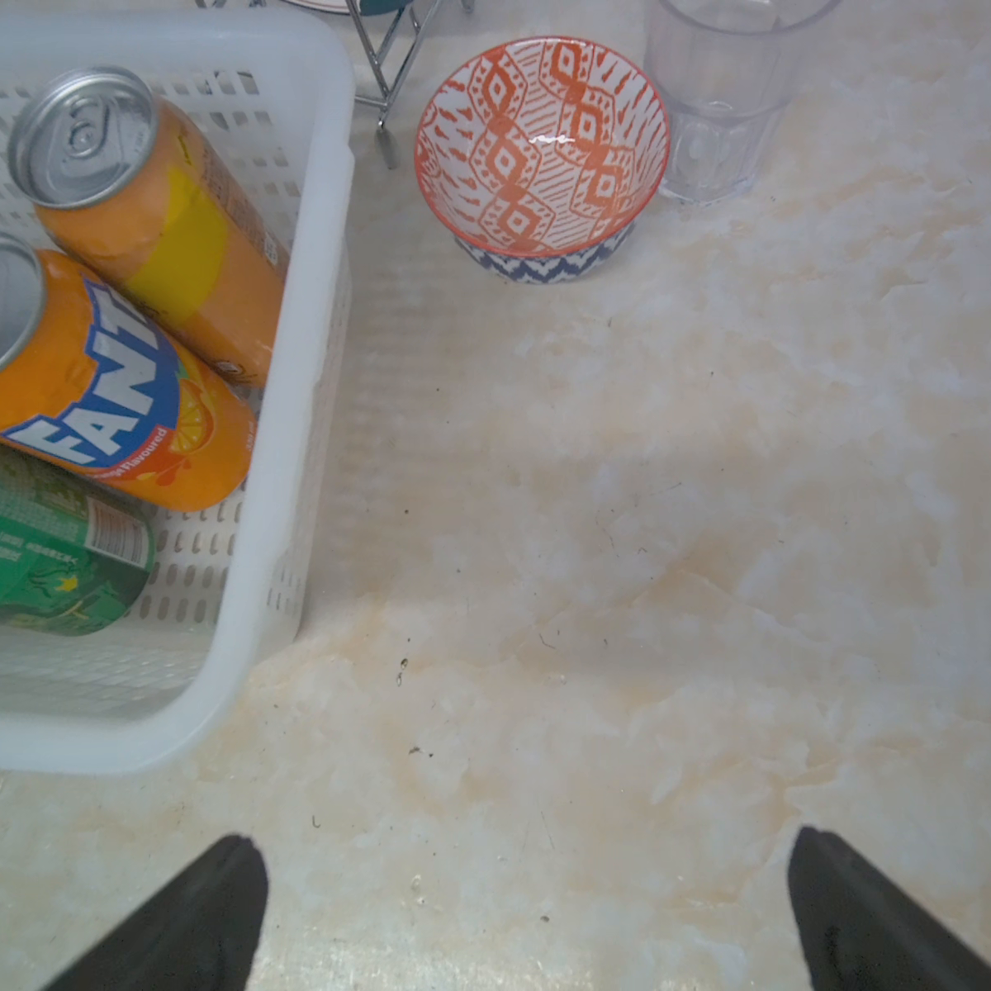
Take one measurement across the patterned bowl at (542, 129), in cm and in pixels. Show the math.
Physical size ≈ 11.4 cm
Edge pixels: (472, 257), (605, 48)
Size in pixels = √((605 - 472)² + (257 - 48)²) = 248 px
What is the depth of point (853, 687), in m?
0.237
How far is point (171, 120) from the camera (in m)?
0.189
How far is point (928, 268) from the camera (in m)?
0.279
